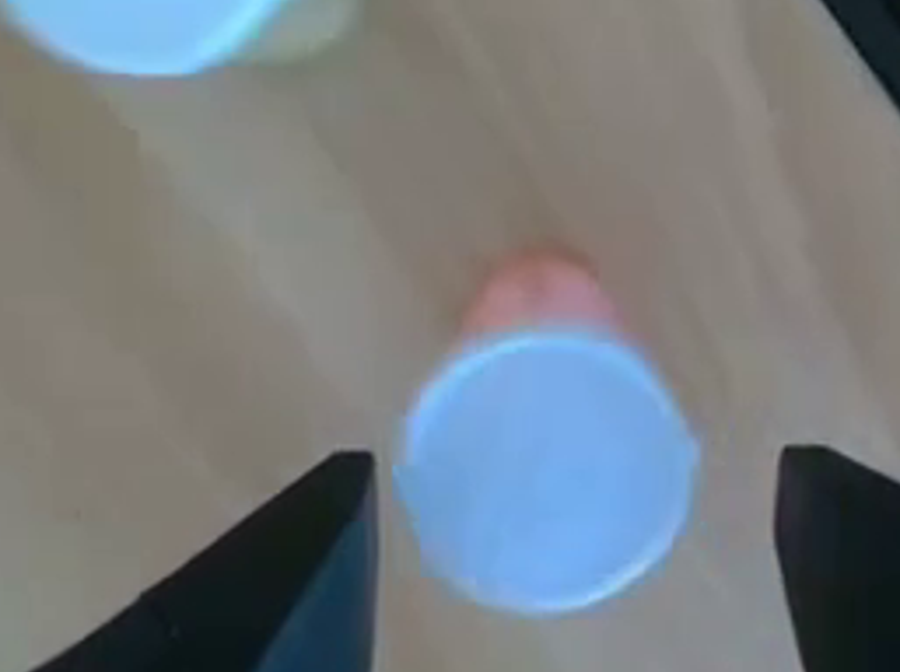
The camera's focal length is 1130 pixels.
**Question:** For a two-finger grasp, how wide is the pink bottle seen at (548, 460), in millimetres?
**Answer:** 27 millimetres

